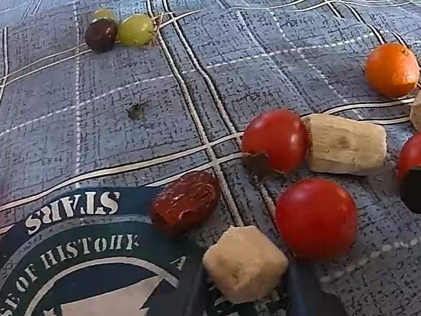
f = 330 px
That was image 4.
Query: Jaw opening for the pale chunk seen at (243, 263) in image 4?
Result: approximately 28 mm
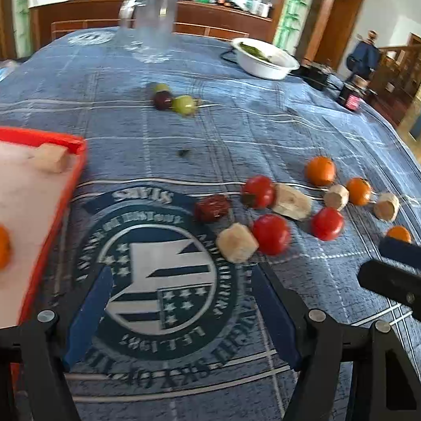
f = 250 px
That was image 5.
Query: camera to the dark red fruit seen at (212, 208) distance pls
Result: approximately 189 mm
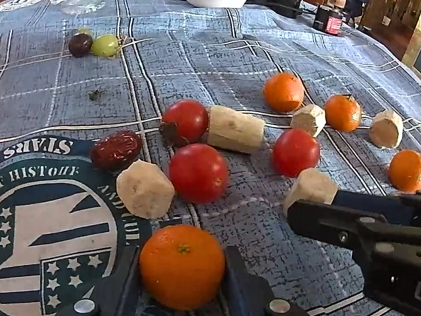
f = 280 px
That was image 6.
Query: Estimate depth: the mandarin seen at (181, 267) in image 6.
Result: approximately 97 mm
